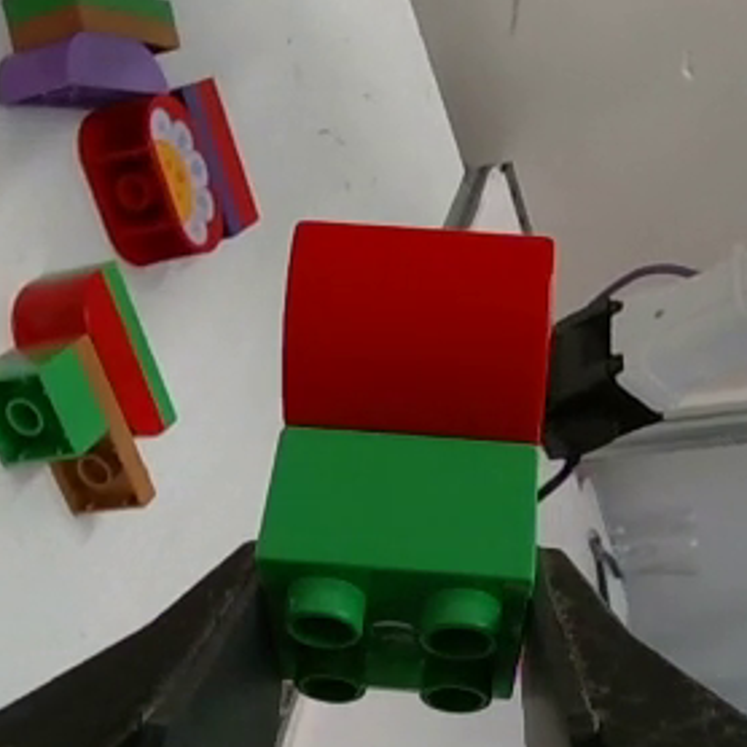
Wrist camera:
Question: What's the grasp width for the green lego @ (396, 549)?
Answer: 3.1 centimeters

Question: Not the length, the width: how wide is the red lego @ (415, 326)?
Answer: 3.1 centimeters

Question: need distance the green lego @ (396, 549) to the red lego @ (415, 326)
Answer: 2.7 centimeters

